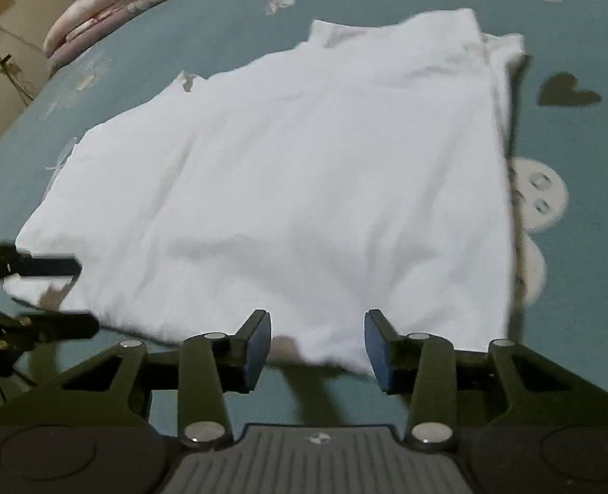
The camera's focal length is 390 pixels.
Give the depth of the surface at column 285, row 245 relative to the camera. Round it. Answer: 8 inches
Give the depth of the surface at column 416, row 104 relative to the camera. Round it. Answer: 8 inches
Give the depth of the surface at column 304, row 359 relative to the camera. Round it. Answer: 6 inches
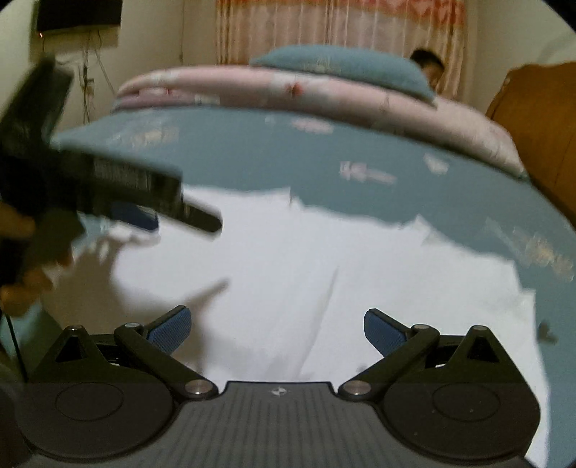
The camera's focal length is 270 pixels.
Give the depth of the surface at column 129, row 87 relative to the camera. Round it. Answer: 43 inches
Give the depth of the surface at column 284, row 243 relative to the camera. Round it. Answer: 10 inches
Give the depth of the surface at column 208, row 369 relative to the camera. Round it. Answer: 6 inches
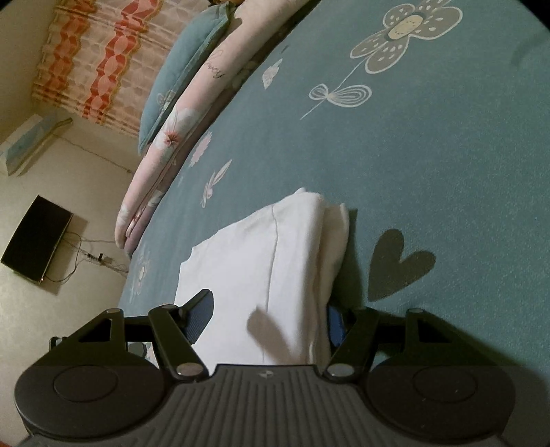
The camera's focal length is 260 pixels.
Give the depth of the surface at column 398, row 359 relative to the camera. Round it. Answer: 2 inches
Give the depth of the surface at column 310, row 141 relative to the camera. Round it. Answer: 9 inches
Give the depth of the surface at column 207, row 204 relative to the camera. Round it. Answer: 17 inches
